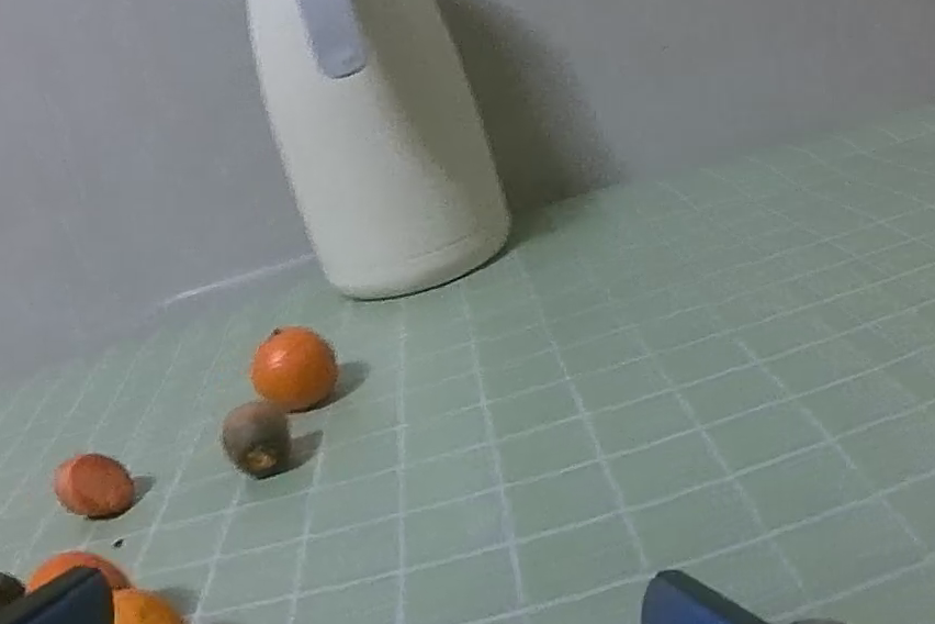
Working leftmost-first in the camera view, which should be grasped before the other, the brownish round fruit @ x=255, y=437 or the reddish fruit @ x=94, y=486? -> the reddish fruit
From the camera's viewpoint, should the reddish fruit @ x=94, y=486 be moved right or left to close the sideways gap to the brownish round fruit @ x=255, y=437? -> right
